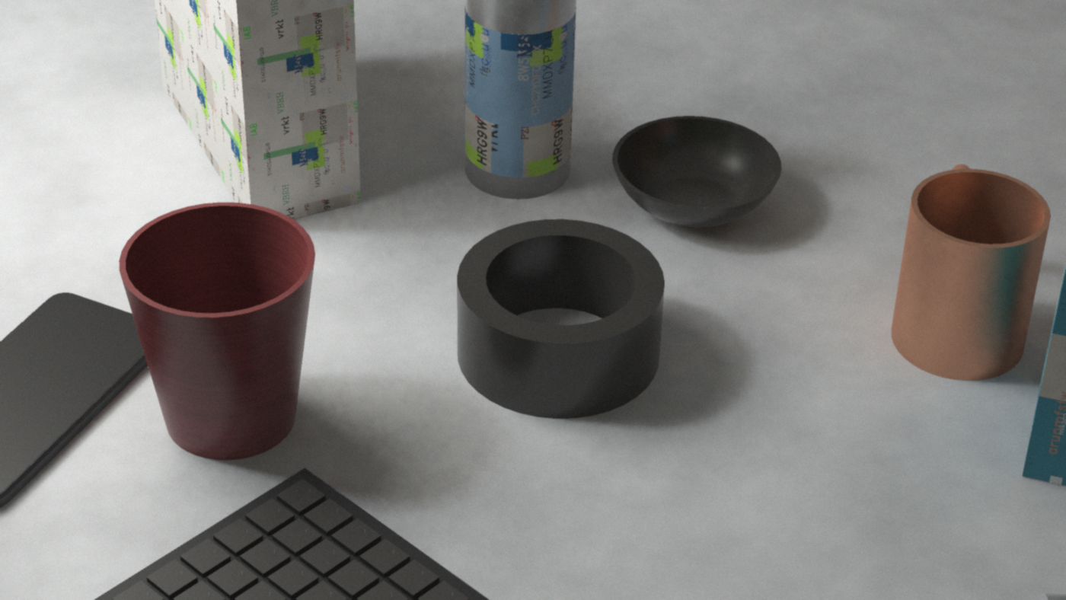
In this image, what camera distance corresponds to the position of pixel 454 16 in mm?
1396

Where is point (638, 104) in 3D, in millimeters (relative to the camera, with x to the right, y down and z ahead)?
(64, -119, 1316)

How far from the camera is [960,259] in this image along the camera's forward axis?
1068mm

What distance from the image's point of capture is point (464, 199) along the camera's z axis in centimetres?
123.2

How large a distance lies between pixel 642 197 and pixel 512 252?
10.4cm

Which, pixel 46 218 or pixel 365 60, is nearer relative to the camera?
pixel 46 218

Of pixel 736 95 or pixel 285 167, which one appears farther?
pixel 736 95

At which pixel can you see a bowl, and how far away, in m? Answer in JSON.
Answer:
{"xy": [696, 169], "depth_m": 1.251}

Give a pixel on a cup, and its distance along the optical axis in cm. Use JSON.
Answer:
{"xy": [225, 356], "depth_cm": 100.0}

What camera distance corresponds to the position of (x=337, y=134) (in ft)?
3.911

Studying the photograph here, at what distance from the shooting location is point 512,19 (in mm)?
1162

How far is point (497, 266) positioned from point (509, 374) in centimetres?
6.8

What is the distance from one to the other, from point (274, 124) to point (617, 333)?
0.240 m

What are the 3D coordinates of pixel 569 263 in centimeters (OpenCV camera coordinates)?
(1.9, -1.9, 113.5)

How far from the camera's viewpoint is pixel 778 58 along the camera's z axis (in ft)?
4.472

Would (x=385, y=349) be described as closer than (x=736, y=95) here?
Yes

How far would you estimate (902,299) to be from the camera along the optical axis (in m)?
1.114

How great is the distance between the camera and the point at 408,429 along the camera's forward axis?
1073mm

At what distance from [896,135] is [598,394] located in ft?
1.053
